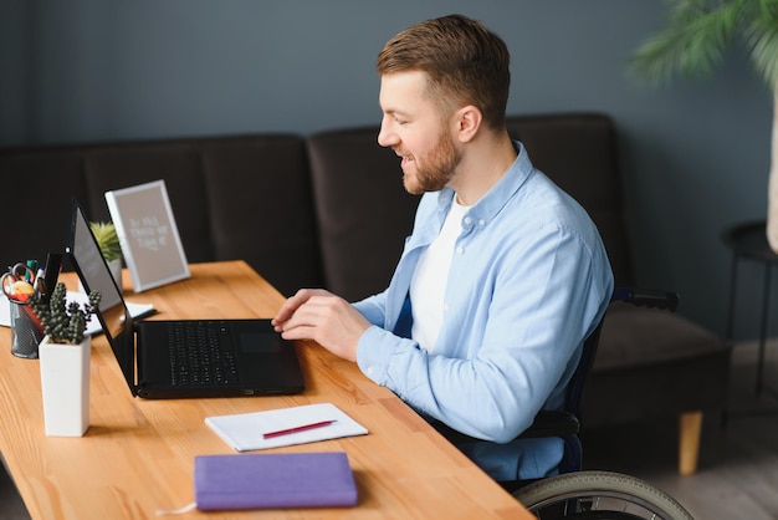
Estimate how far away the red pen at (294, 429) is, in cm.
235.7
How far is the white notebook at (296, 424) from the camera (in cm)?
237.0
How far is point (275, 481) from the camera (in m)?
2.151
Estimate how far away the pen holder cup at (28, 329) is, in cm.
267.2
